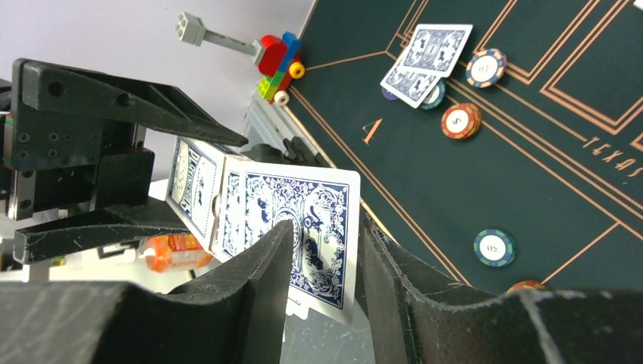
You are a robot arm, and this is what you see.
**Determine whether pixel (x=268, y=25) is positioned farther from the camera than pixel (x=515, y=192). (yes/no)**
Yes

**Need to know how much deeper pixel (x=210, y=58) is than pixel (x=468, y=252).**
258 mm

**Please report the distance between the lens and pixel (x=507, y=58).**
357 mm

**Which sits in front relative to the camera, pixel (x=615, y=92) or pixel (x=88, y=290)?**
Pixel (x=88, y=290)

